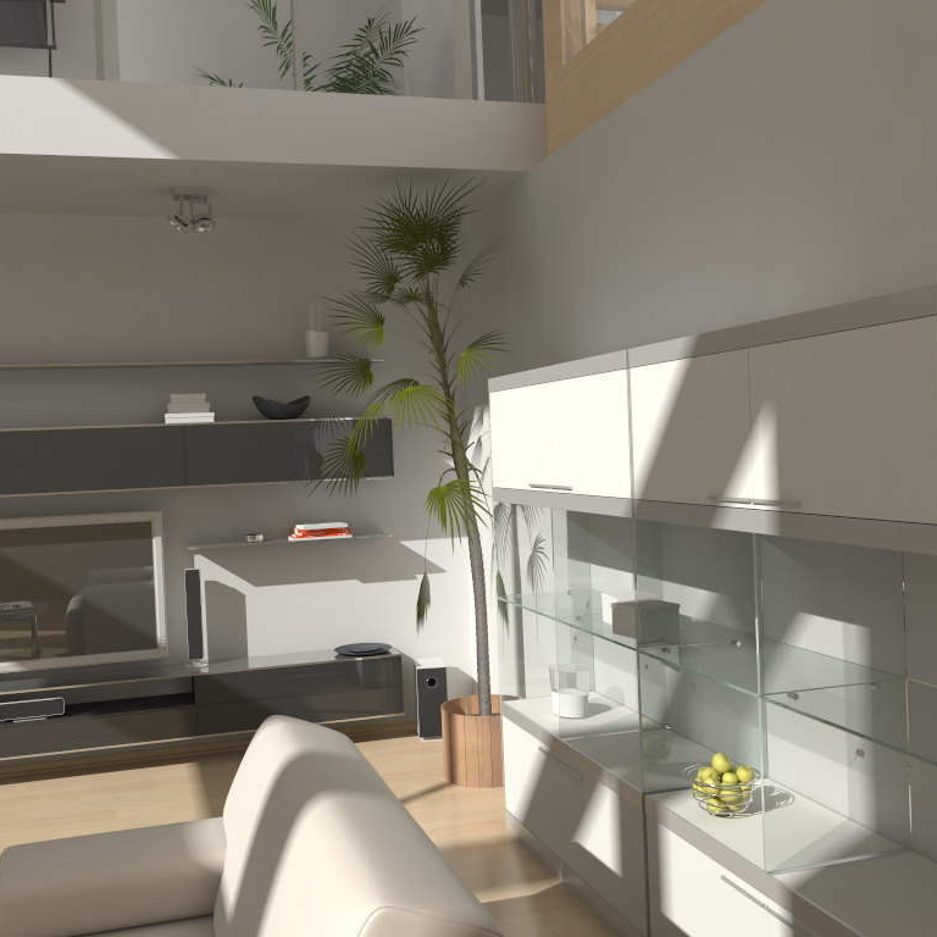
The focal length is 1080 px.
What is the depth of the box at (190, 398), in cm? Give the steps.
Edge pixels: (169, 399), (206, 398)
True size ~ 18.0 cm
Size in pixels = sqrt((206 - 169)**2 + (399 - 398)**2) = 37 px
Distance from the camera = focal length * true size / size in pixels = 1080 * 18.0 / 37 = 525.4 cm
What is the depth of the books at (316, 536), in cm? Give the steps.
Edge pixels: (289, 537), (351, 534)
True size ~ 31.6 cm
Size in pixels = sqrt((351 - 289)**2 + (537 - 534)**2) = 62 px
Distance from the camera = focal length * true size / size in pixels = 1080 * 31.6 / 62 = 550.5 cm
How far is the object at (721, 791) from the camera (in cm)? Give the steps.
Edge pixels: (683, 775), (758, 781)
True size ~ 20.0 cm
Size in pixels = sqrt((758 - 683)**2 + (781 - 775)**2) = 75 px
Distance from the camera = focal length * true size / size in pixels = 1080 * 20.0 / 75 = 288.0 cm
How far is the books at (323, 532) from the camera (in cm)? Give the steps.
Edge pixels: (290, 536), (350, 533)
True size ~ 30.7 cm
Size in pixels = sqrt((350 - 290)**2 + (536 - 533)**2) = 60 px
Distance from the camera = focal length * true size / size in pixels = 1080 * 30.7 / 60 = 552.6 cm
